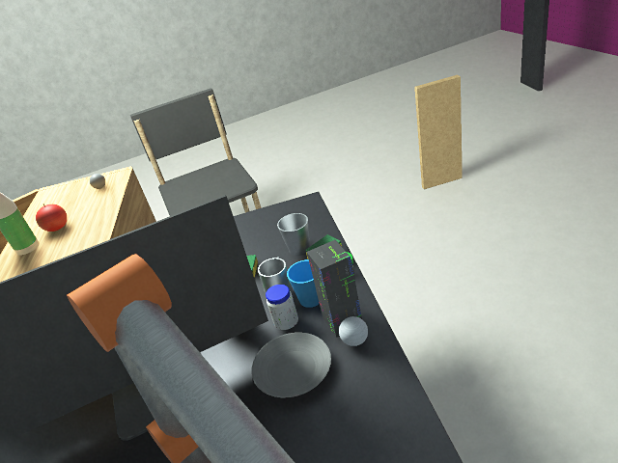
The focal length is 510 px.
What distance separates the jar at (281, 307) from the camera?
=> 1.20 m.
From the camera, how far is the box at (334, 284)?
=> 1.12 m.
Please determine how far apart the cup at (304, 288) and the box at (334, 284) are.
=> 0.15 m.
